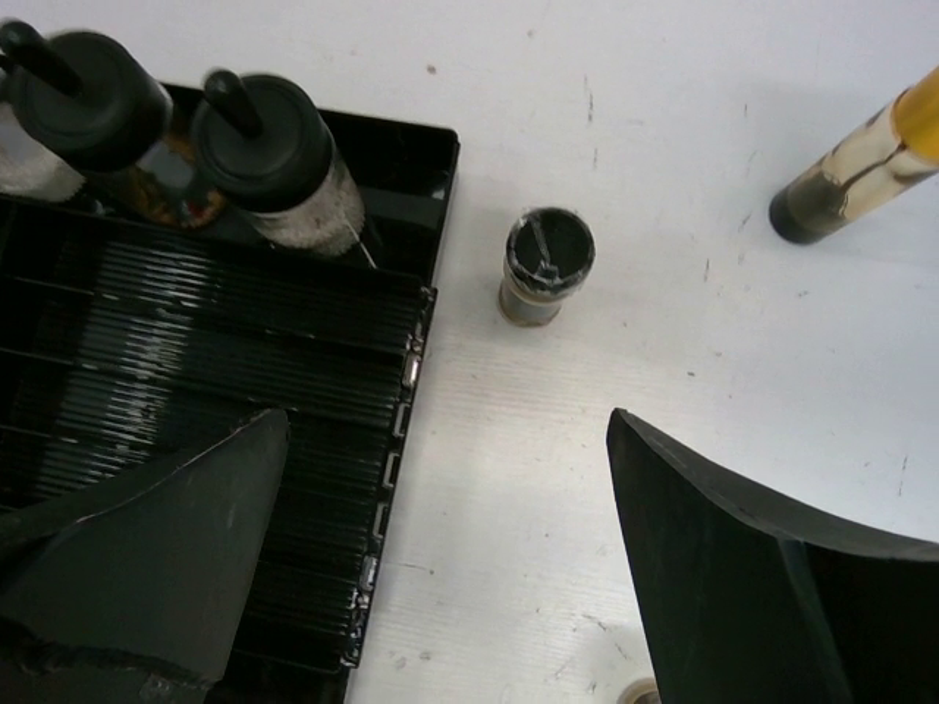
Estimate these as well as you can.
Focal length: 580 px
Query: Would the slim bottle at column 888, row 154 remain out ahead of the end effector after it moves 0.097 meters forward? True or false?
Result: True
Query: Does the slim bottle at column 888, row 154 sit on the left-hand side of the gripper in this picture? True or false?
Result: False
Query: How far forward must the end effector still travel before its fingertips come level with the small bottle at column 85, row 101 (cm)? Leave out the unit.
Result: 18.0
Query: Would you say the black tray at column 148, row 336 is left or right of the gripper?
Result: left
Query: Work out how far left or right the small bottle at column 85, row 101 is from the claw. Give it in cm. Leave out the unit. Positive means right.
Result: -17.5
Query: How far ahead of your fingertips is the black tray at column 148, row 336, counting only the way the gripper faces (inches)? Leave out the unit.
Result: 6.1
